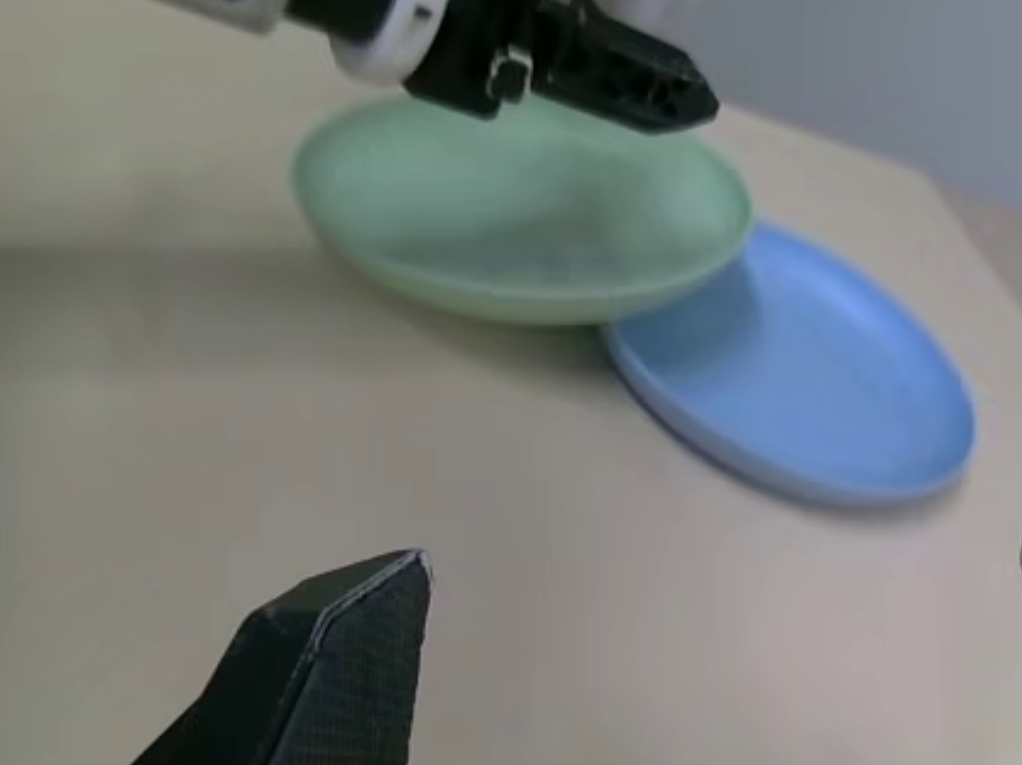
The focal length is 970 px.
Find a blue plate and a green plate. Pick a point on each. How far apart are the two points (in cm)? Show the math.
Blue plate: at (790, 372), depth: about 44.2 cm
Green plate: at (580, 216), depth: about 44.4 cm
Offset across the image: about 12.1 cm
Depth offset = 44.4 - 44.2 = 0.2 cm
Total distance = sqrt(offset across the image^2 + depth offset^2) = sqrt(12.1^2 + 0.2^2) = 12.1 cm
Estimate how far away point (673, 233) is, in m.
0.43
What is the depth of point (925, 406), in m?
0.45
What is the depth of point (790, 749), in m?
0.30
